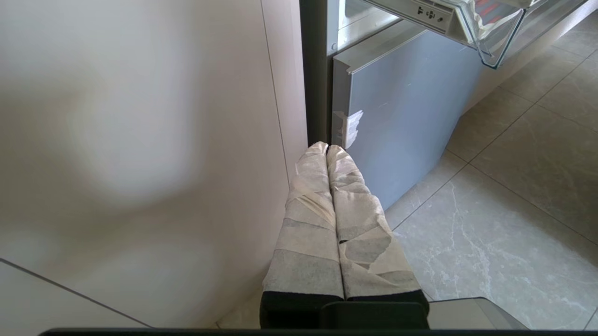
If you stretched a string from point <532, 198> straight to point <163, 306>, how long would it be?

138.0 cm

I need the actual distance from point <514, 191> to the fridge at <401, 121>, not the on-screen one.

82.3 cm

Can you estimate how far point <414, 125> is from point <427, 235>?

51.7 cm

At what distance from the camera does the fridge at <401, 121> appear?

76.4 cm

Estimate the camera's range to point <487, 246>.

112.8 cm

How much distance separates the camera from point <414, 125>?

84.1 cm

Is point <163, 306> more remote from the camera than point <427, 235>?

No

